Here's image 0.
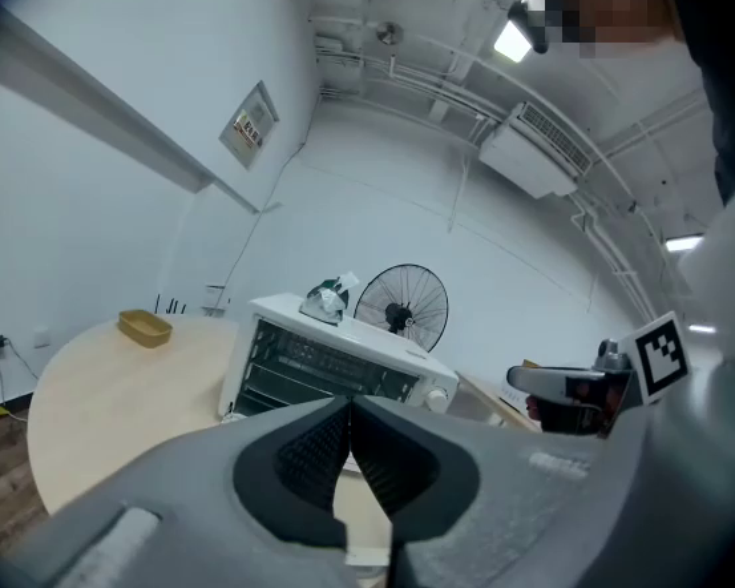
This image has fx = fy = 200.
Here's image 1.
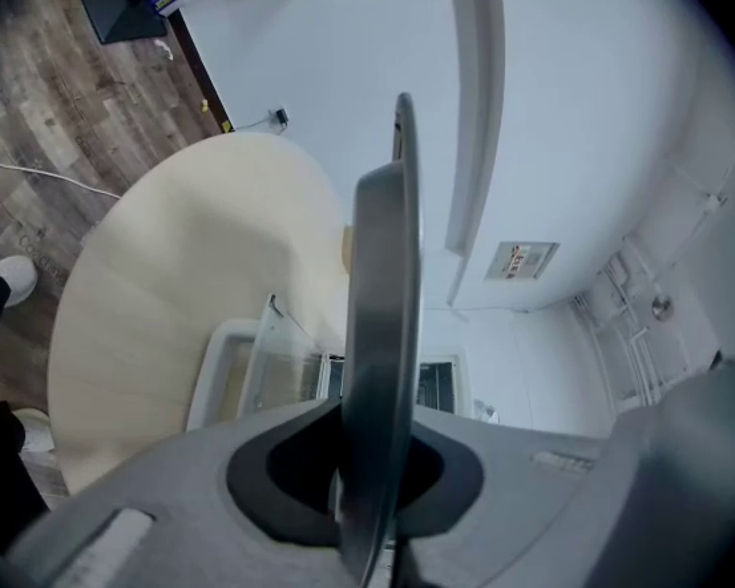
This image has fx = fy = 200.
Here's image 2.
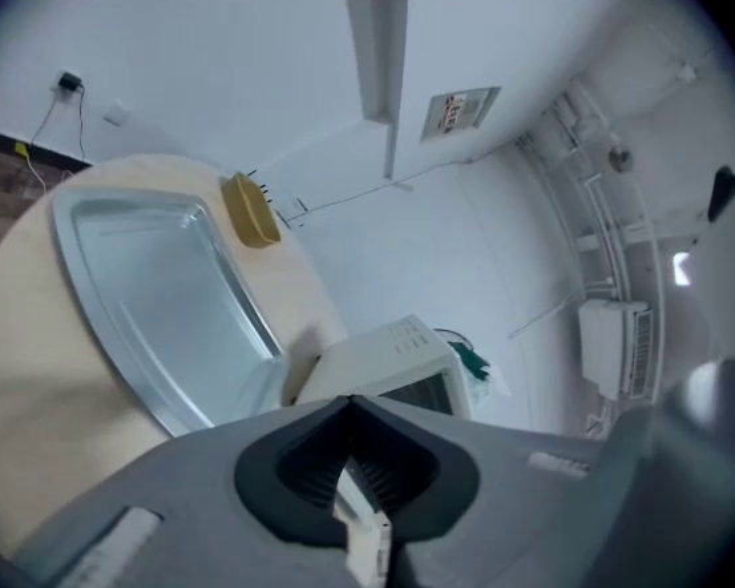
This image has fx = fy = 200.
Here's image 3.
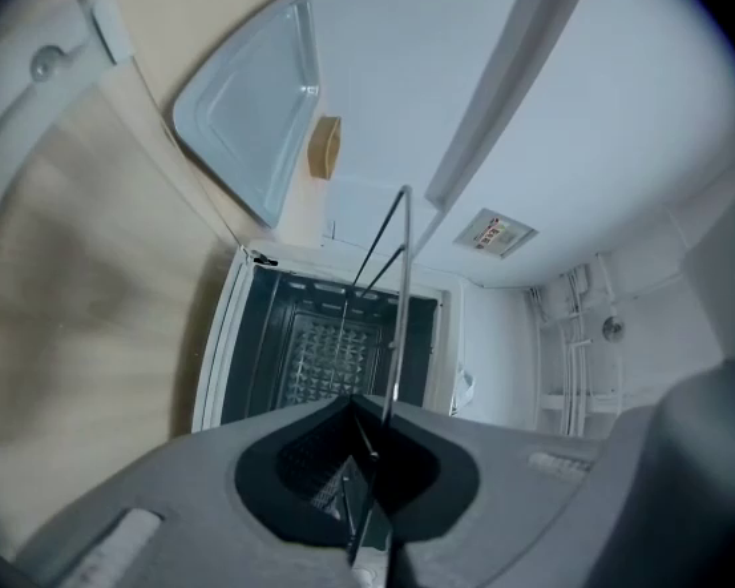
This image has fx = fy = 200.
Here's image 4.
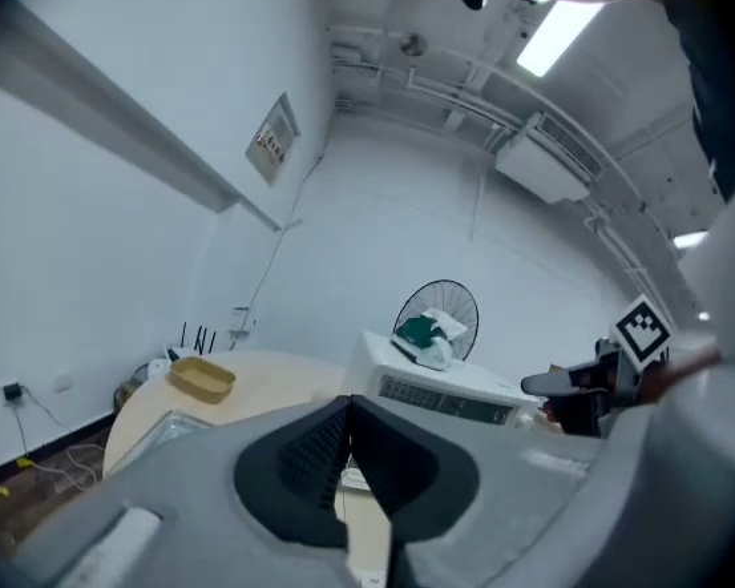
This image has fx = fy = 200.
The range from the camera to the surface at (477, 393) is 0.33 meters.
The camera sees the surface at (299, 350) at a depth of 1.77 meters.
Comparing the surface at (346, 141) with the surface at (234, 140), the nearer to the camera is the surface at (234, 140).
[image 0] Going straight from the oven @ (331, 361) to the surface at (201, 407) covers 0.36 meters.
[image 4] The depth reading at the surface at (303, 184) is 1.81 meters.
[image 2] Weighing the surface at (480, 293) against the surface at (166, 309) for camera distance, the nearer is the surface at (166, 309).
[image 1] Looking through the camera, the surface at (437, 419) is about 0.07 meters away.
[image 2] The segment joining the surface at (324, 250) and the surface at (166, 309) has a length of 1.65 meters.
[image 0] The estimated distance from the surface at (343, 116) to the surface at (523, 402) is 3.08 meters.
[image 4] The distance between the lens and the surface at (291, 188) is 1.62 meters.
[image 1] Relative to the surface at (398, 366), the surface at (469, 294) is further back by 1.71 meters.
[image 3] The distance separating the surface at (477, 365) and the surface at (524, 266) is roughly 1.07 meters.
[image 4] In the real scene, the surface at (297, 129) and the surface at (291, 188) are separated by 0.51 meters, point to point.
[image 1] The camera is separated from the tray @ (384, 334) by 0.07 meters.
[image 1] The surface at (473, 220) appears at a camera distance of 1.26 meters.
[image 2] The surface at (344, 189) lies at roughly 1.56 meters from the camera.
